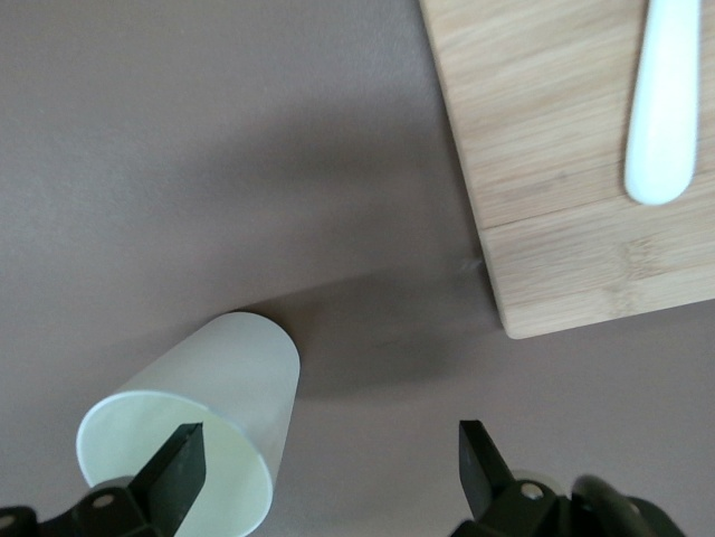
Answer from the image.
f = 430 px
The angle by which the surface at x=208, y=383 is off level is 82°.
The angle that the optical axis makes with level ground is 68°.
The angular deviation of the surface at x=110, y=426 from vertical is 16°.
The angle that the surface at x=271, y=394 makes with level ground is 84°.
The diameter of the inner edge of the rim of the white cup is 6.8 cm.
